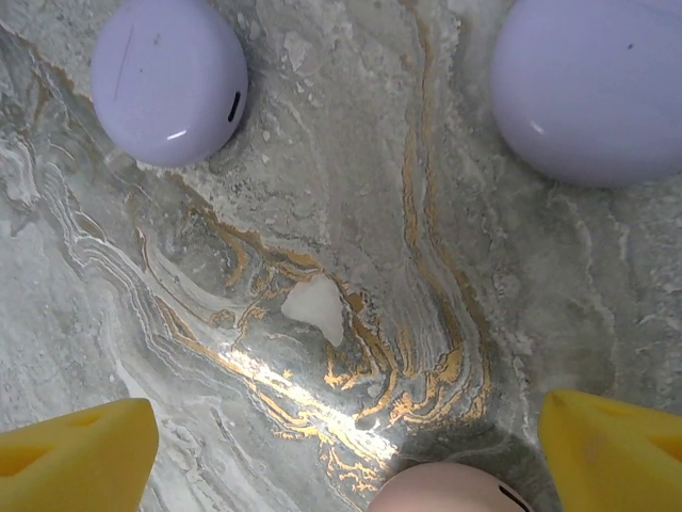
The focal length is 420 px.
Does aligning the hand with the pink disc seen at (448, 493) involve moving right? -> yes
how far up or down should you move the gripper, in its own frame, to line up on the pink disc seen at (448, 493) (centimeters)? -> down 2.1 centimetres
